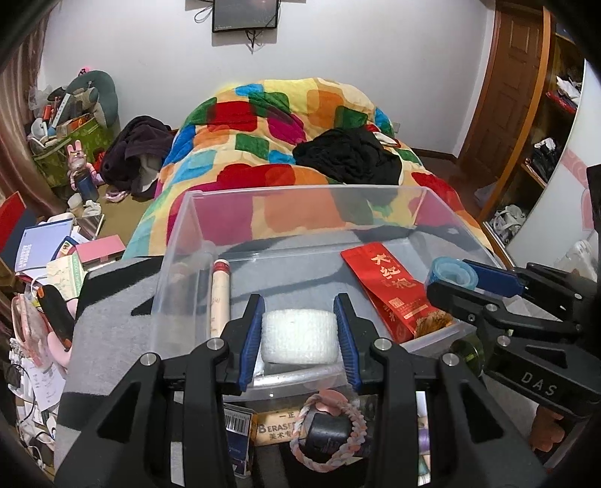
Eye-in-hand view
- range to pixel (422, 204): 9.6 inches
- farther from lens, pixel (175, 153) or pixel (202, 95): pixel (202, 95)
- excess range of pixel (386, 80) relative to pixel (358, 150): 29.4 inches
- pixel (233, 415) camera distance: 4.3 inches
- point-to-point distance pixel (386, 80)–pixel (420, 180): 53.7 inches
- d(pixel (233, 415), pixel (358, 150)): 26.5 inches
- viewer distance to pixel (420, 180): 23.2 inches
